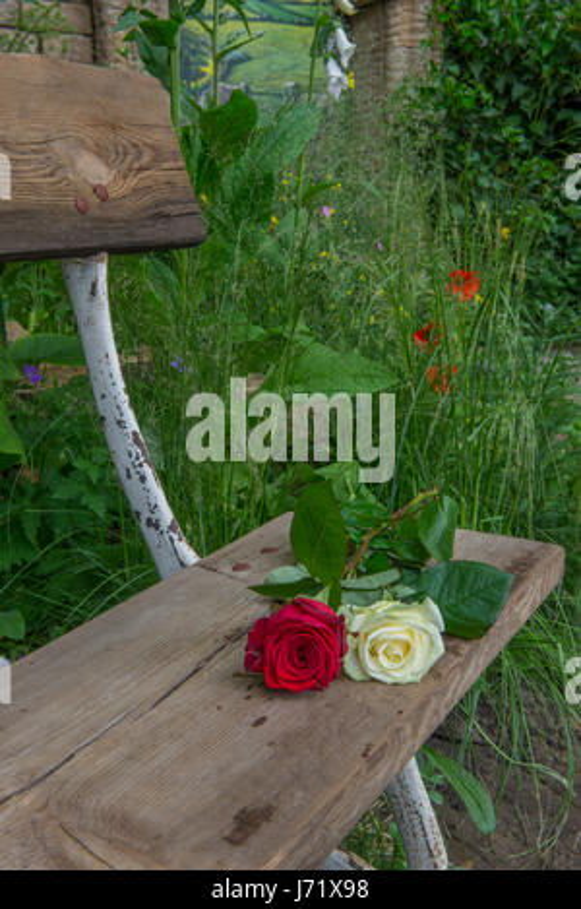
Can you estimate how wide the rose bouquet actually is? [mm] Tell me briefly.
The rose bouquet: about 206 mm.
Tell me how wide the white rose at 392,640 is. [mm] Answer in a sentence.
It's about 74 mm across.
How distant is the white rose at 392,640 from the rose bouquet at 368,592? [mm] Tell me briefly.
Straight line: 106 mm.
